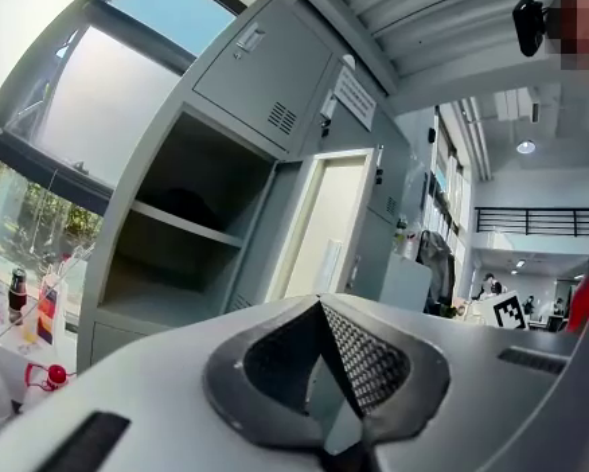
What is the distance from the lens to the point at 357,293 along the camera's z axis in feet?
2.360

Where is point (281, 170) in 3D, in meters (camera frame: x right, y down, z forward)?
(-0.031, -0.152, 0.453)

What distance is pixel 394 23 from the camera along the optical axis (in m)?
0.893

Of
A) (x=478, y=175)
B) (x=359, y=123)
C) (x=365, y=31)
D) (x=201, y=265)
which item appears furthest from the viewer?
(x=478, y=175)

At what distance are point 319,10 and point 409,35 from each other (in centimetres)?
74.1

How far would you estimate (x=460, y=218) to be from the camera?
4.602 m

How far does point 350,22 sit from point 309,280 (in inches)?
67.75

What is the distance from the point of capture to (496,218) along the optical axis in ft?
14.523

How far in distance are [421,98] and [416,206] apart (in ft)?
3.348

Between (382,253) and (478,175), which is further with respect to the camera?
(478,175)

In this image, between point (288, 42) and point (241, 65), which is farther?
point (288, 42)

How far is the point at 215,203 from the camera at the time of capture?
611mm

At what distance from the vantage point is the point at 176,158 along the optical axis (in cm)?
52.1

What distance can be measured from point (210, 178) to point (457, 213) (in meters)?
6.089

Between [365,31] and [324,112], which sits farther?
[365,31]

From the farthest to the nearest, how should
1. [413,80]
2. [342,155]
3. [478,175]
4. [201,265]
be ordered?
[478,175] → [413,80] → [201,265] → [342,155]

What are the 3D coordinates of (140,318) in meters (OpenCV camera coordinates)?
(-0.301, 0.170, 0.352)

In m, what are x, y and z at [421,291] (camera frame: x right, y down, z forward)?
(0.719, 0.342, 1.048)

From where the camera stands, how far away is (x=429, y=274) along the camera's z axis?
43.00 inches

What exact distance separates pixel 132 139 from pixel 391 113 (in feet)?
6.542

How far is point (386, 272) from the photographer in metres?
0.827

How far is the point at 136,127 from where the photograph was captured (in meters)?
0.832

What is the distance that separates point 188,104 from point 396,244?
93.8cm
